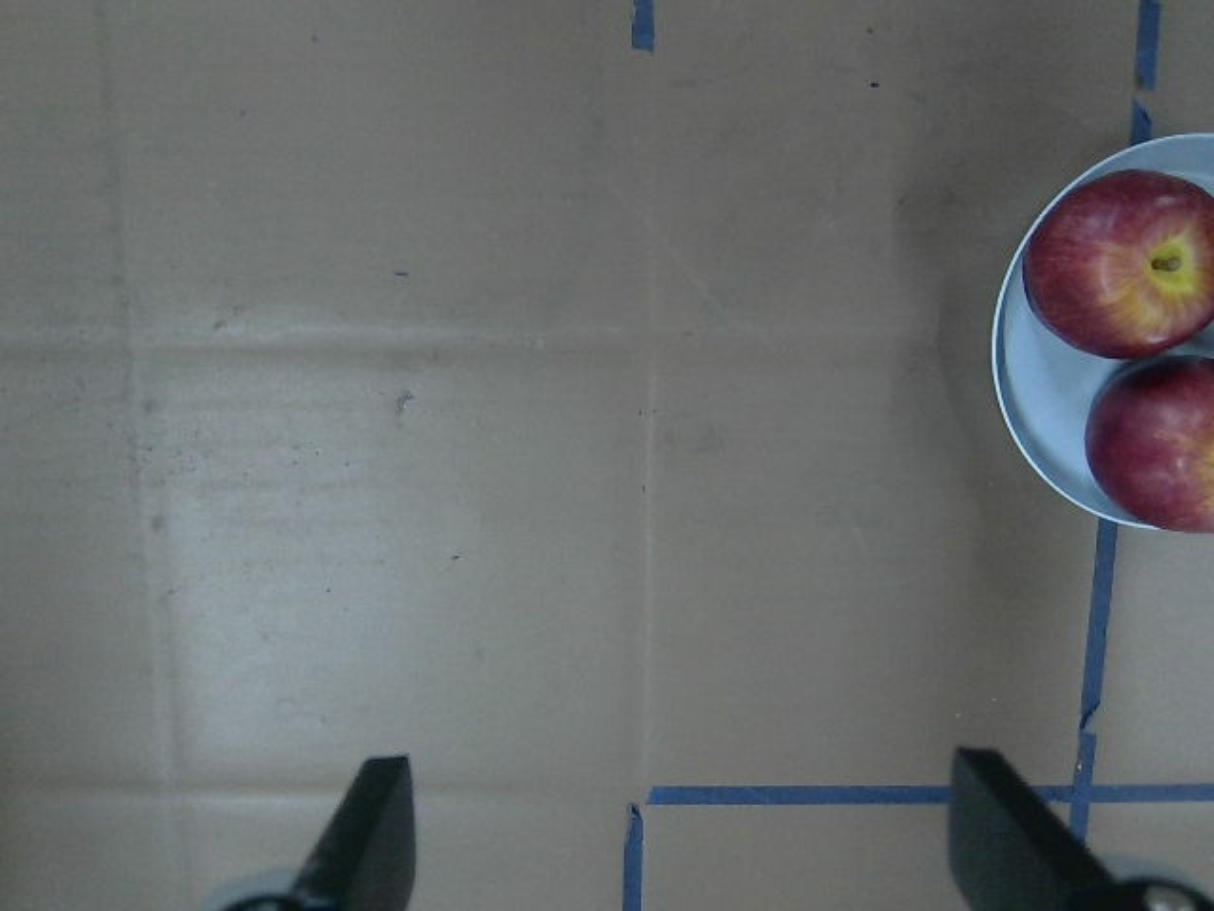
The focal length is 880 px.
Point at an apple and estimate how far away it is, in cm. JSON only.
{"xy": [1120, 260], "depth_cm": 35.5}
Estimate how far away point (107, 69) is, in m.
0.41
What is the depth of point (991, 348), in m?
0.43
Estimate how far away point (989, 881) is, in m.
0.13
